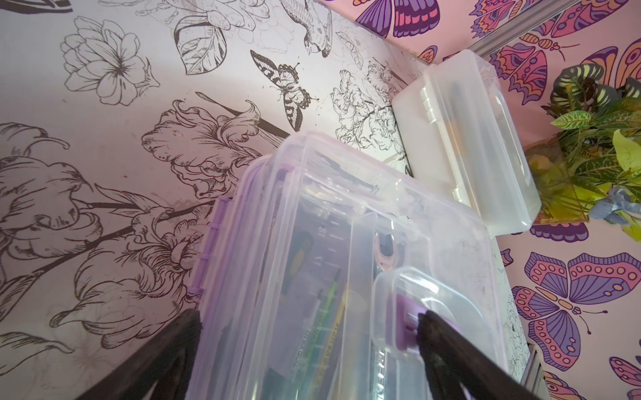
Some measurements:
Going straight from the surface at (165, 286) to the surface at (299, 88) covers 0.238 meters.
Going straight from the surface at (69, 21) to the surface at (499, 217) covers 0.485 meters.
Going straight from the surface at (508, 255) to the surface at (557, 359) covers 0.235 meters.
In terms of distance to the camera, between the surface at (557, 359) and the surface at (138, 34) the larger belongs to the surface at (557, 359).
The difference in camera distance, the surface at (299, 88) minus the surface at (69, 21), is 0.120 meters.
Between the surface at (499, 217) and the surface at (508, 255), the more distant from the lens is the surface at (508, 255).
From the viewpoint of this photo, the surface at (165, 286) is 0.158 meters away.
